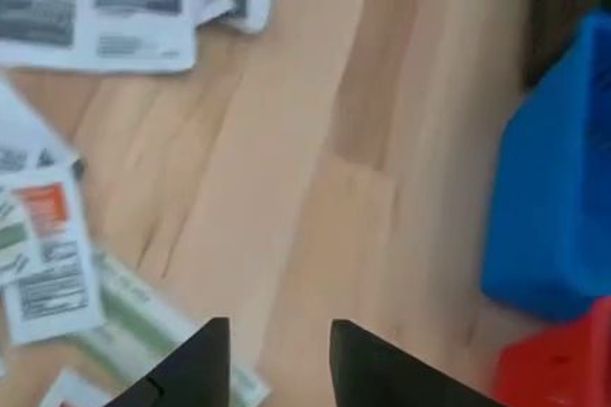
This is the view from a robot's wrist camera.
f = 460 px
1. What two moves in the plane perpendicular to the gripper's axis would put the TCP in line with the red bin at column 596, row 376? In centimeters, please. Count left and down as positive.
-9.7, 2.6
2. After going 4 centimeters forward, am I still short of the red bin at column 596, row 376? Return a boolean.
false
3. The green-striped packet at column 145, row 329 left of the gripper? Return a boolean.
true
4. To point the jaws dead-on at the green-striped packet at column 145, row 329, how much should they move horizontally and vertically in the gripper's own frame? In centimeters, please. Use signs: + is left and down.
4.5, 3.0
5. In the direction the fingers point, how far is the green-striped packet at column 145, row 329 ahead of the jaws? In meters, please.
0.056
